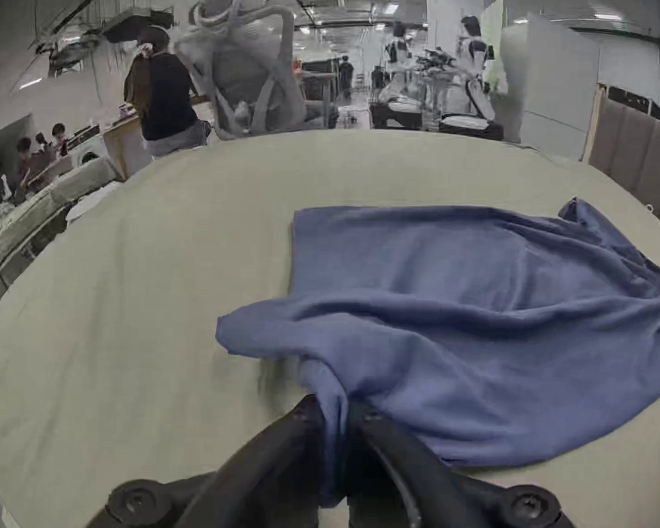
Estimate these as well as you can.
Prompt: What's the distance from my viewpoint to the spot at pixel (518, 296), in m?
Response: 0.209 m

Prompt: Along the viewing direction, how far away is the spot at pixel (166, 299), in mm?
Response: 254 mm

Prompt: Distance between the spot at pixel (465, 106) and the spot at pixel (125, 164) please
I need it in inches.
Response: 143.8 in

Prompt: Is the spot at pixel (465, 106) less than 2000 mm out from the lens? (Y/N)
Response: N

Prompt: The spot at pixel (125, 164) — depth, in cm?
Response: 175.2 cm

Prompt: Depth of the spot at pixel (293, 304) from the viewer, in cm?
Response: 18.9 cm

